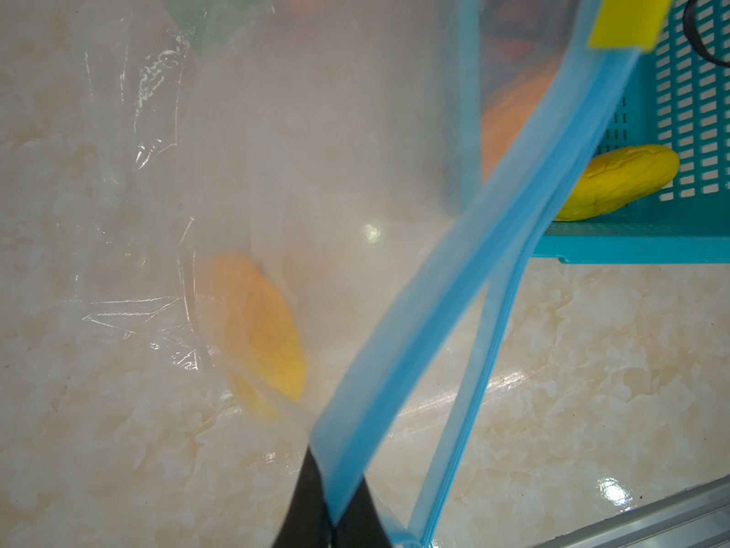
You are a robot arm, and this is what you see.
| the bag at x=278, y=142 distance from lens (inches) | 10.4 |
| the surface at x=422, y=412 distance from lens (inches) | 11.5 |
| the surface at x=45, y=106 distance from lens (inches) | 9.2 |
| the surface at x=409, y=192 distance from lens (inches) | 11.2 |
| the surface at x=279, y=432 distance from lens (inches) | 10.6 |
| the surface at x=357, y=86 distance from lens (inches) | 10.8 |
